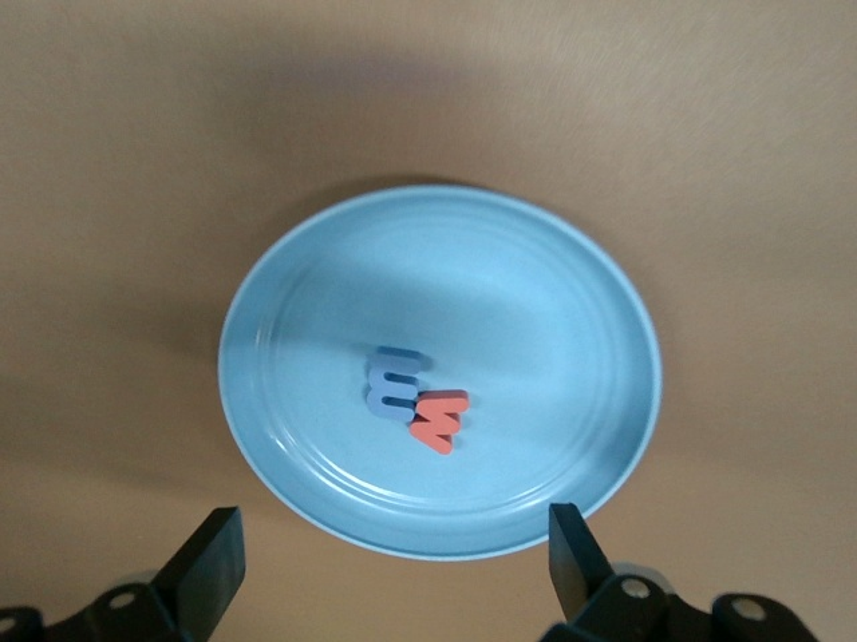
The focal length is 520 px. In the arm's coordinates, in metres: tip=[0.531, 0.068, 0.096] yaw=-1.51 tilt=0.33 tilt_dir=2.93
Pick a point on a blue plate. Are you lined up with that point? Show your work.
Blue plate: at (522, 317)
Going straight down, the gripper lands at: (424, 368)
Offset right in the image ≈ 0.046 m
Offset up in the image ≈ 0.026 m
Image right, in the arm's axes = (cos(yaw), sin(yaw)) = (cos(-1.51), sin(-1.51)) = (0.061, -0.998)
Image up, in the arm's axes = (-sin(yaw), cos(yaw)) = (0.998, 0.061)
Move = offset right · image right + offset up · image up = 0.046 · (0.061, -0.998) + 0.026 · (0.998, 0.061) = (0.029, -0.044) m
Goal = tip + move = (0.531, 0.068) + (0.029, -0.044) = (0.560, 0.024) m
Length of the move = √(0.029² + (-0.044)²) = 0.053 m
Lined up (within 0.02 m)? 0.053 ≥ 0.02, so no
